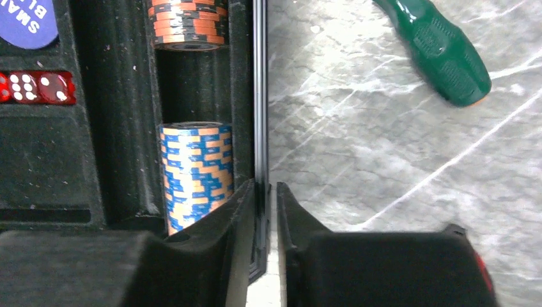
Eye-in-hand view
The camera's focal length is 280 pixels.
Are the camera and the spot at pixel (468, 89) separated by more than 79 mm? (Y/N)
Y
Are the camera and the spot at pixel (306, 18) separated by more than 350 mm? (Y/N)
N
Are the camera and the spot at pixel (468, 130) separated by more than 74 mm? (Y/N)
Y
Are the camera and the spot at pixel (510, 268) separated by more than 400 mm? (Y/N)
N
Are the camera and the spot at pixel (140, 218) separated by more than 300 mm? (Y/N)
N
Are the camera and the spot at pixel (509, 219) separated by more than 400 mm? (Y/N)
N
